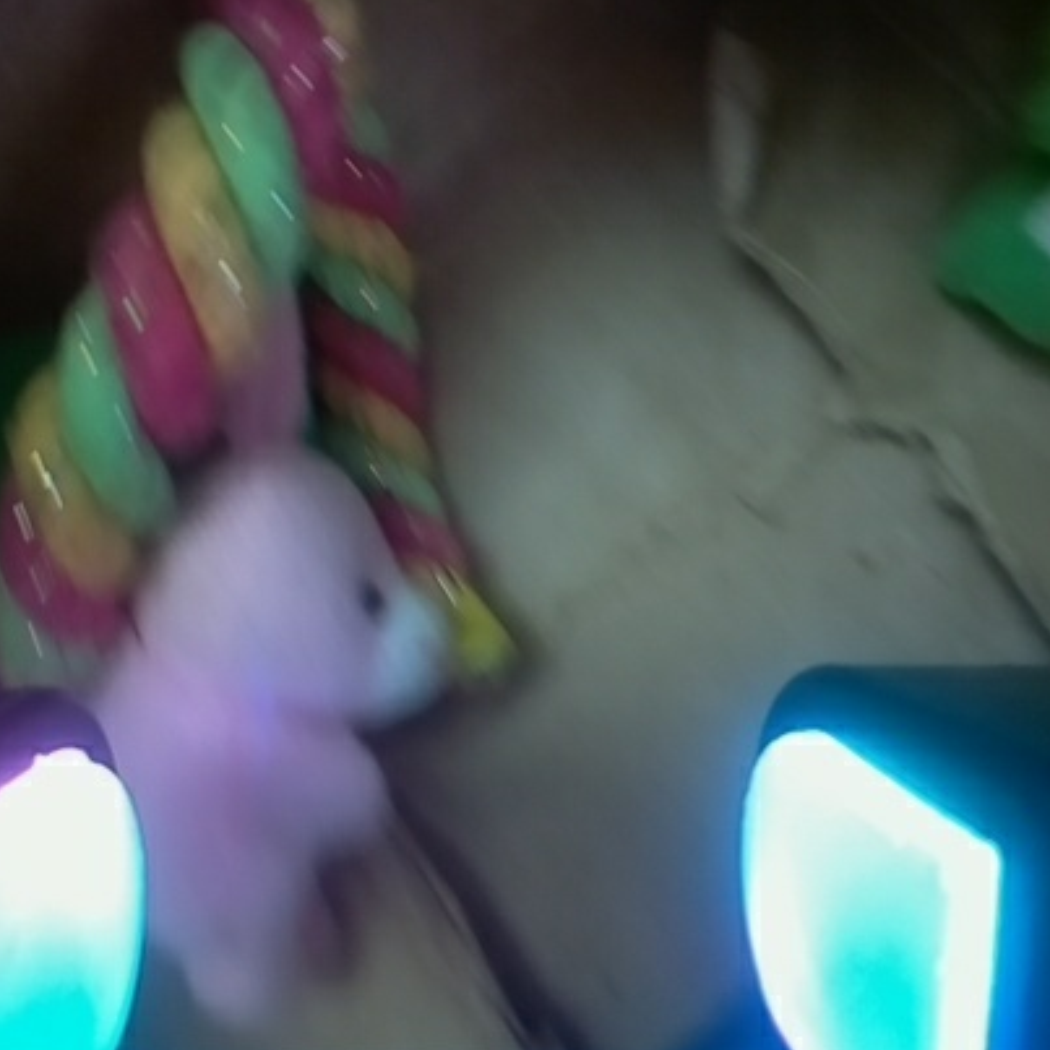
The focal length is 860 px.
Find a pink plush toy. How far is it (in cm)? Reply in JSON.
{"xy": [287, 634], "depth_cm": 10.5}
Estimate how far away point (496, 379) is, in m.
0.148
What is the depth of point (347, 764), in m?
0.104
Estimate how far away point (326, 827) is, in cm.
10.3
